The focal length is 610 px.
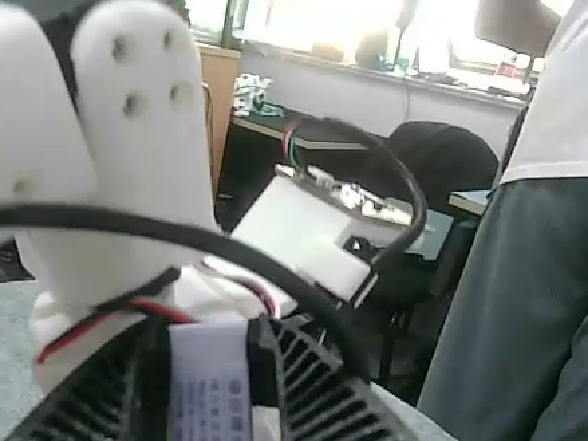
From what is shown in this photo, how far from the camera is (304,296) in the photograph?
11.3cm

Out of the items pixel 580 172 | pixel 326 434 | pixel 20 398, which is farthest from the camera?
pixel 580 172

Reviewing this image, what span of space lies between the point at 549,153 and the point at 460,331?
0.746 ft

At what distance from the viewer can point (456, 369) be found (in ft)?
2.41

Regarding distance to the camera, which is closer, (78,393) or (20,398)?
(78,393)

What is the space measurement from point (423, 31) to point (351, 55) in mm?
323

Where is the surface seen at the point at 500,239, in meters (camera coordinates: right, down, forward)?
(0.226, 0.021, 0.691)

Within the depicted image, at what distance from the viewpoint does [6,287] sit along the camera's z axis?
1.946 ft

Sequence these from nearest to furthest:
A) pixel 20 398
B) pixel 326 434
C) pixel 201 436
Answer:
pixel 326 434
pixel 201 436
pixel 20 398

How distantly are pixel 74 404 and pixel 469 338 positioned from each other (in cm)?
67.5

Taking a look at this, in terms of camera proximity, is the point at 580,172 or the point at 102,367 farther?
the point at 580,172

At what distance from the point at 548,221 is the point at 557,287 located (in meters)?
0.07

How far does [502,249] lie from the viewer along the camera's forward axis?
686 millimetres

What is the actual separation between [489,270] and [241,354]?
0.62m

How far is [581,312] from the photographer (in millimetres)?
641

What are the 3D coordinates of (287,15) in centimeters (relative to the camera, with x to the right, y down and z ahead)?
(-3.4, -95.8, 290.9)

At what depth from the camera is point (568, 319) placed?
2.134 feet

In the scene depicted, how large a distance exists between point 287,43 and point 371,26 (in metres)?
0.40

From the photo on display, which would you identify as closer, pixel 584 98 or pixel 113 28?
pixel 113 28

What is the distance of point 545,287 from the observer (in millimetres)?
656

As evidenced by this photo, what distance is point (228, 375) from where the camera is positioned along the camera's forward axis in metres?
0.12

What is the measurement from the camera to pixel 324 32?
2.85m

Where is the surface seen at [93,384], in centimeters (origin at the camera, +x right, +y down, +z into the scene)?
(-3.5, 2.8, 10.3)
